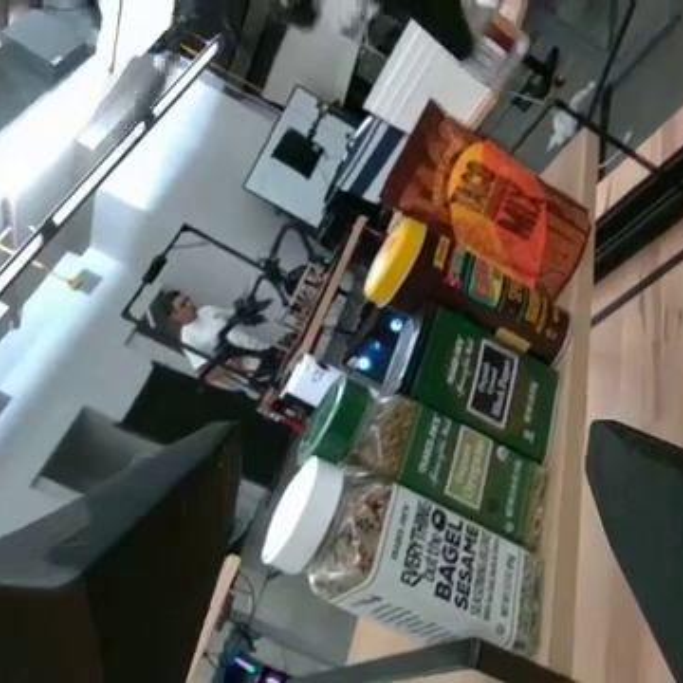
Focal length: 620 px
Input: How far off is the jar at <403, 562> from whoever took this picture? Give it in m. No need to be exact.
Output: 0.23 m.
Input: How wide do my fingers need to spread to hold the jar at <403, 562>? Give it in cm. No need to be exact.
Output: 5 cm.
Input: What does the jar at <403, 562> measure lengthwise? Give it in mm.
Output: 112 mm.
